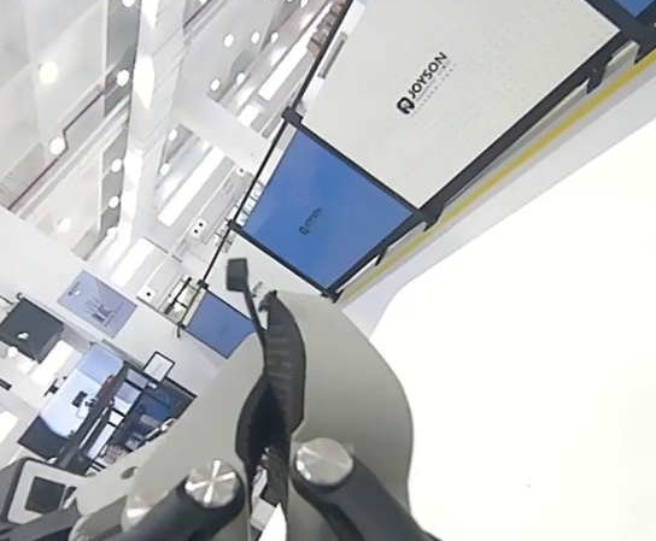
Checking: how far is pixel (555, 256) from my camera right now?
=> 0.422 m
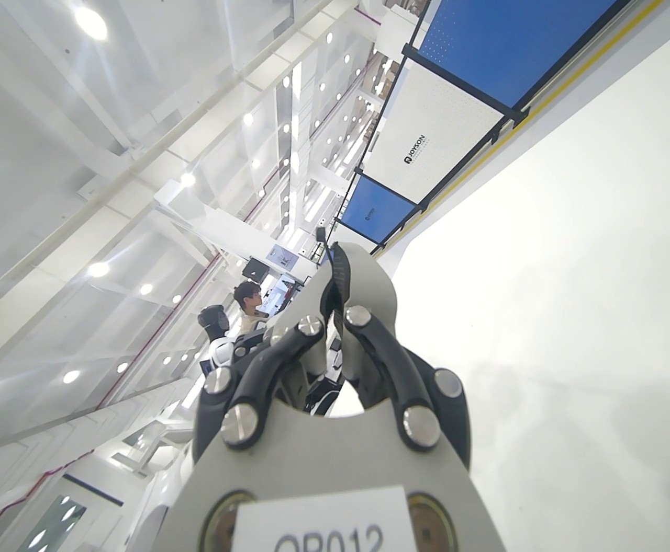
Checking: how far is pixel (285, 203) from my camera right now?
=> 5.859 m
